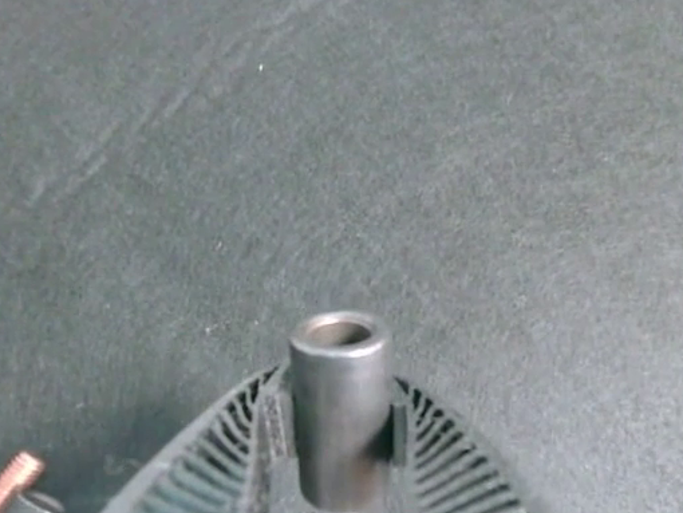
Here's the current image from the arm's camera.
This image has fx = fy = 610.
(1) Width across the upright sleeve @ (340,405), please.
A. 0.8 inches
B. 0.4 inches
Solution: A.
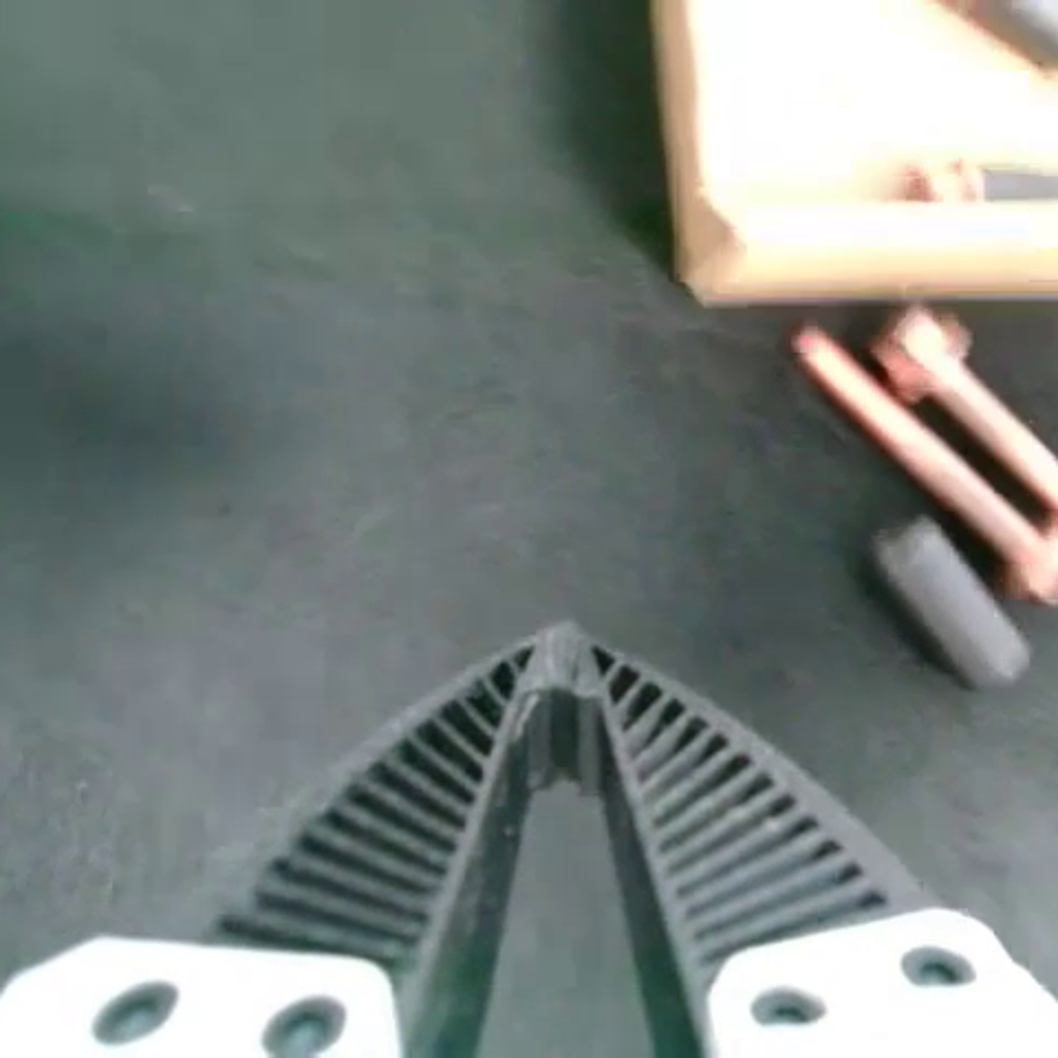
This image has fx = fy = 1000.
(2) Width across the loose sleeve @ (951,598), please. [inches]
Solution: 0.7 inches
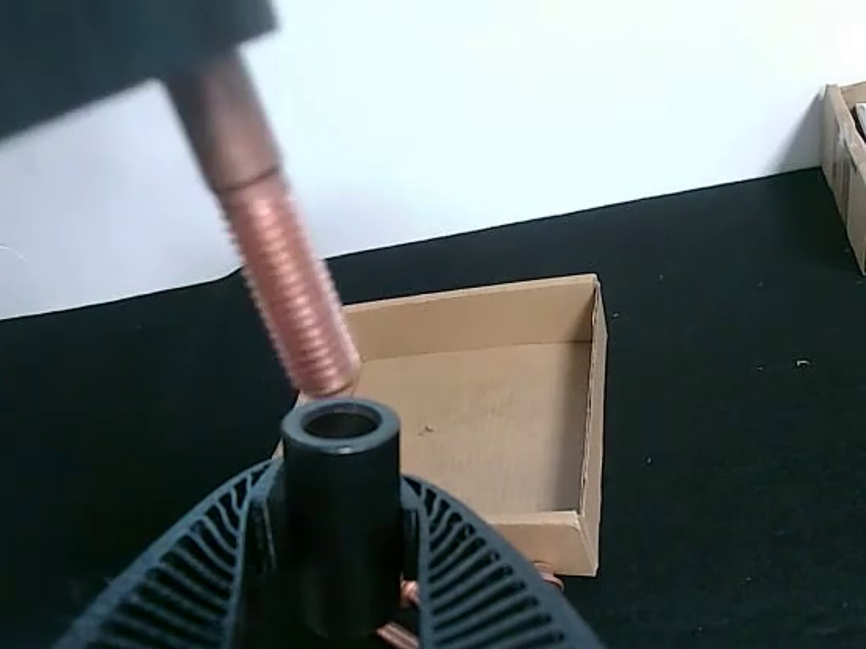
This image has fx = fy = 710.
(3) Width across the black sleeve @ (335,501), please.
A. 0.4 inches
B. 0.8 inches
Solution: B.
